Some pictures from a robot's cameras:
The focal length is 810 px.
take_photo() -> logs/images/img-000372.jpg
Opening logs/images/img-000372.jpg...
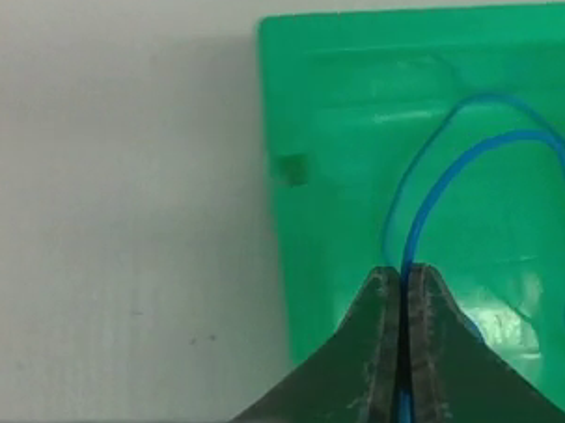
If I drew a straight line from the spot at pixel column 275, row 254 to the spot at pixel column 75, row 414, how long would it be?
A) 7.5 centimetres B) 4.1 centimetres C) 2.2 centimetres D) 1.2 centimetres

A) 7.5 centimetres

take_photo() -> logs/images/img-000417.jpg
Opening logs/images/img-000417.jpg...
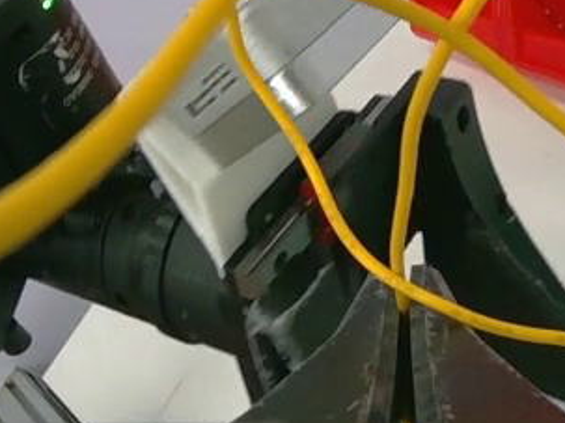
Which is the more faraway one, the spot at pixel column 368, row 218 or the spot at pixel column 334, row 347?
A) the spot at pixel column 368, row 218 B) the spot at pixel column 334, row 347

A) the spot at pixel column 368, row 218

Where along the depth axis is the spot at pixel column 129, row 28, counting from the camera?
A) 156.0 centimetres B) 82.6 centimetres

B) 82.6 centimetres

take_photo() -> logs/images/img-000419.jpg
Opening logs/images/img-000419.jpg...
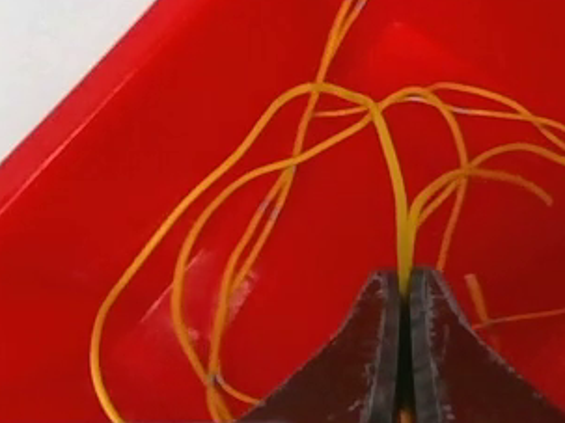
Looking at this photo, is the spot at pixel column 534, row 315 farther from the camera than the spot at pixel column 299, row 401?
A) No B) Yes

B) Yes

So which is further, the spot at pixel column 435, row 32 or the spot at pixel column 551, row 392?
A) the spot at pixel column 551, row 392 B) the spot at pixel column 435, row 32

B) the spot at pixel column 435, row 32

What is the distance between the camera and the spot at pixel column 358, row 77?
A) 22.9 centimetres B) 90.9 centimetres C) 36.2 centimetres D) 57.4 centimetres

A) 22.9 centimetres

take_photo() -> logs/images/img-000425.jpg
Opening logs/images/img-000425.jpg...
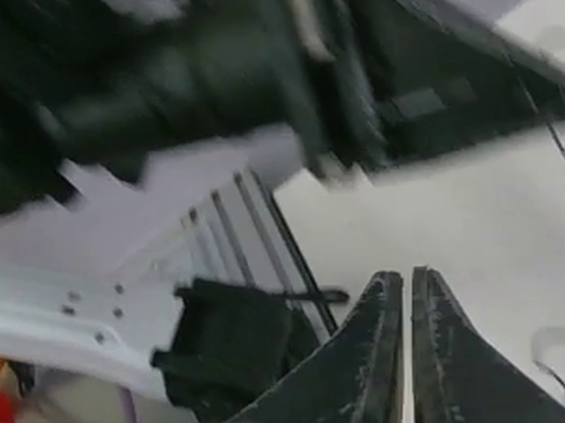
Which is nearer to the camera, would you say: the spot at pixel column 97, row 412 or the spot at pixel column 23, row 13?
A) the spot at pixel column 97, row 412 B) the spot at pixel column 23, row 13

B) the spot at pixel column 23, row 13

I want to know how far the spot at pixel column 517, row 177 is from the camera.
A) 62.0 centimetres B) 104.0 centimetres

A) 62.0 centimetres

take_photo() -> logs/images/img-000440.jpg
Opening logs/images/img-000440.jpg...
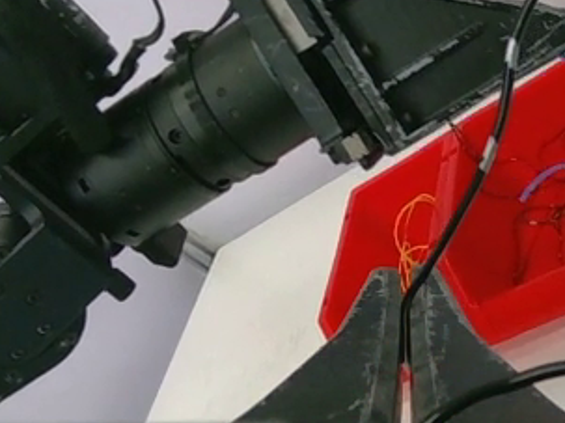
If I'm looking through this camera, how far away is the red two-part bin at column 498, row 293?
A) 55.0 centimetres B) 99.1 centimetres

A) 55.0 centimetres

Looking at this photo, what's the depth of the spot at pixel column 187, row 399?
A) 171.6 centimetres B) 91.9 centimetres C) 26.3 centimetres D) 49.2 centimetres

B) 91.9 centimetres

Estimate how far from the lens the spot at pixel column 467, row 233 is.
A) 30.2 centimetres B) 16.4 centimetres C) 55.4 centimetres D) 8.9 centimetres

C) 55.4 centimetres

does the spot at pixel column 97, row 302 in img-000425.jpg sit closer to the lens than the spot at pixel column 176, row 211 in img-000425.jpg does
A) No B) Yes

B) Yes

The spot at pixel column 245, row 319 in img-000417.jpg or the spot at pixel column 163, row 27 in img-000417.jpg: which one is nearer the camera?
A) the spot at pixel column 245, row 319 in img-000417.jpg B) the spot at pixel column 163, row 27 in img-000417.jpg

A) the spot at pixel column 245, row 319 in img-000417.jpg

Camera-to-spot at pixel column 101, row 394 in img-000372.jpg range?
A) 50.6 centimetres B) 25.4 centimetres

B) 25.4 centimetres

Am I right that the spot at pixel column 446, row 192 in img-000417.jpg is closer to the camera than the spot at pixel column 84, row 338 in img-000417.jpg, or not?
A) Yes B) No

A) Yes

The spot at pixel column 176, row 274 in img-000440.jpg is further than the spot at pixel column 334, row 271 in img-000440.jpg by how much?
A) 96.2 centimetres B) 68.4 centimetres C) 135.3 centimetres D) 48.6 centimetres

D) 48.6 centimetres

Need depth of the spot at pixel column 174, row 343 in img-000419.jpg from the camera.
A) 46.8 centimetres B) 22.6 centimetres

B) 22.6 centimetres

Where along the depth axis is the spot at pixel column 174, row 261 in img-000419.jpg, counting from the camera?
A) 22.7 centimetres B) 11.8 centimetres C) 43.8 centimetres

A) 22.7 centimetres

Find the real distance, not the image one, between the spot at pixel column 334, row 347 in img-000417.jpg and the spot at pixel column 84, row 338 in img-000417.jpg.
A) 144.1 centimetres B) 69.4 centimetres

B) 69.4 centimetres

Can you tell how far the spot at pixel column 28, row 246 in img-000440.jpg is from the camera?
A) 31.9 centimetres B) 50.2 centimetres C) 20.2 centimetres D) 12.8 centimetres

A) 31.9 centimetres

